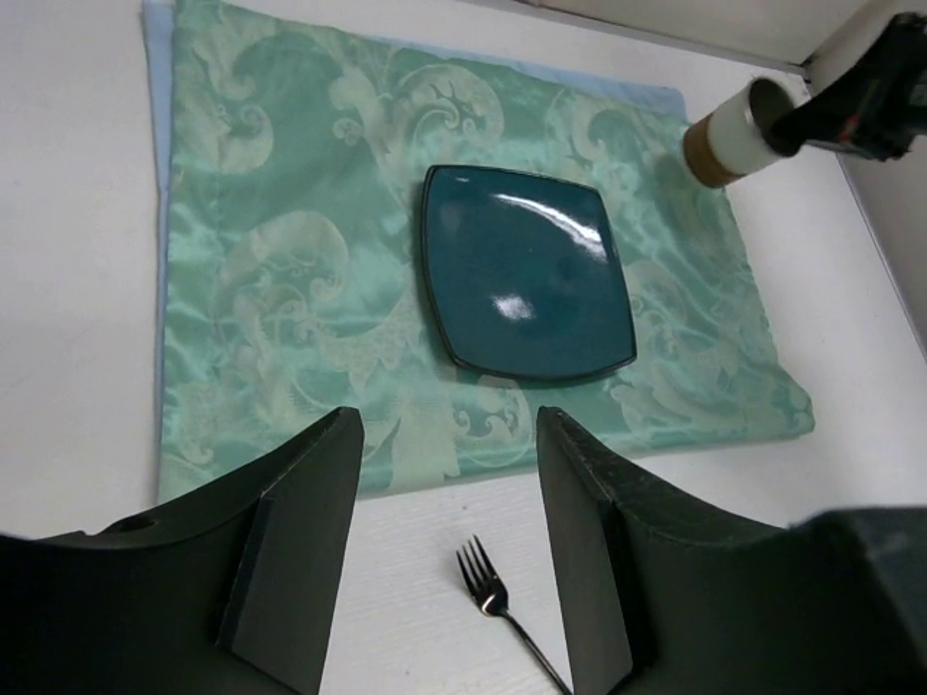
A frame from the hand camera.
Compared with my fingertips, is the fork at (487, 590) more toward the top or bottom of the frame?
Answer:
The fork at (487, 590) is nearer the bottom of the frame than the fingertips.
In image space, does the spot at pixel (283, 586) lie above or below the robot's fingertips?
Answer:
The spot at pixel (283, 586) appears below the robot's fingertips in the picture.
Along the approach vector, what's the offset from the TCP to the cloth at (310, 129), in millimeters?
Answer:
About 327 millimeters, forward only.
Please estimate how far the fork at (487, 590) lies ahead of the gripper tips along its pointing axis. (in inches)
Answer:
Something like 1.3 inches.
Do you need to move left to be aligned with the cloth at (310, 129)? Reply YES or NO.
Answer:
YES
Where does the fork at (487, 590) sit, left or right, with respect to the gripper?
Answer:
The fork at (487, 590)? right.
